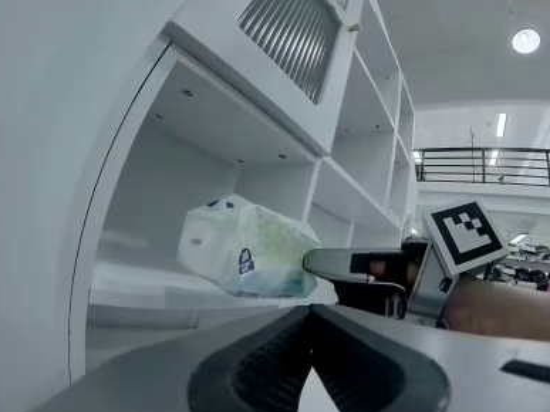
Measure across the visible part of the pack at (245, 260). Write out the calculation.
Real size ≈ 8.7 cm
Opposite edges: (232, 295), (267, 209)
Apparent size = √((267 - 232)² + (295 - 209)²) = 93 px
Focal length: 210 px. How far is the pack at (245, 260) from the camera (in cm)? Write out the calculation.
Distance = focal length × real size / apparent size = 210 × 8.7 / 93 = 19.6 cm
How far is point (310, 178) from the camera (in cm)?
36.5
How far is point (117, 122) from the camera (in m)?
0.145
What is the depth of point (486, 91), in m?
3.759
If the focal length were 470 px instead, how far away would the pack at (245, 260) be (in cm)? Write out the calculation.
Distance = focal length × real size / apparent size = 470 × 8.7 / 93 = 44.0 cm
